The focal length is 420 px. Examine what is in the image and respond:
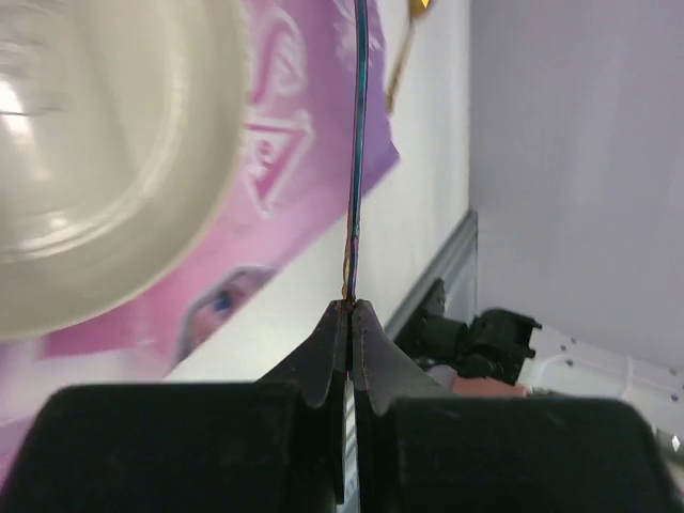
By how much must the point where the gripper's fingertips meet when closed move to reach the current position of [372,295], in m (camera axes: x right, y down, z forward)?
(0.026, 0.023, 0.310)

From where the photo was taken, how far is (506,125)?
683 mm

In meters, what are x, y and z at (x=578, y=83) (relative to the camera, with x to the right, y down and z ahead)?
(0.339, -0.254, 0.606)

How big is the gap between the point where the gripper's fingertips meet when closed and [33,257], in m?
0.127

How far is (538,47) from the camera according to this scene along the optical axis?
60.7cm

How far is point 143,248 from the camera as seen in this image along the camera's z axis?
0.196m

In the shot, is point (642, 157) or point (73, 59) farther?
point (642, 157)

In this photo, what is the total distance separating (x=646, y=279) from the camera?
0.699 metres

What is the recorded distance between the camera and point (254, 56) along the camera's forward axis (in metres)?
0.248

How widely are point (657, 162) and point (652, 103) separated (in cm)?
8.8

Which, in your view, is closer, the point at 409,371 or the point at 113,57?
the point at 409,371

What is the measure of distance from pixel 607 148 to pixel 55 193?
0.705m

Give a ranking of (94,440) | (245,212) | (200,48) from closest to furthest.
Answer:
(94,440), (200,48), (245,212)

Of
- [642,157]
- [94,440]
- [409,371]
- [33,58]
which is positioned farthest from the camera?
[642,157]

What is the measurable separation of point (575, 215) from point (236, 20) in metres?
0.668

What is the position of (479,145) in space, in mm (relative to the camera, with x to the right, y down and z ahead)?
(229, -193, 722)

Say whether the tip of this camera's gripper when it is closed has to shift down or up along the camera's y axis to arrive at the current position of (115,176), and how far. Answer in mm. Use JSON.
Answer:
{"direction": "up", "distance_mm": 56}

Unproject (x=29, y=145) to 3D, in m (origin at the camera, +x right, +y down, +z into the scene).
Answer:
(-0.122, -0.042, 0.158)

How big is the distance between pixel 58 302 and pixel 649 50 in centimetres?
70.7

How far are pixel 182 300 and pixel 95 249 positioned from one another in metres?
0.060

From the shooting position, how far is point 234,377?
28.7 cm

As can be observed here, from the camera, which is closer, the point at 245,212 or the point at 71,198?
the point at 71,198

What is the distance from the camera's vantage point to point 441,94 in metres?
0.542

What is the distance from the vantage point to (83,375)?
0.629ft

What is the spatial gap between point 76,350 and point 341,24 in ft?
0.922

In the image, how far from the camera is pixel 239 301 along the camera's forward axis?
10.73 inches

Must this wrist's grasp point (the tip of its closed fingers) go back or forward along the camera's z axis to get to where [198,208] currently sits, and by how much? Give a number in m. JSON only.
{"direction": "forward", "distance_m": 0.063}
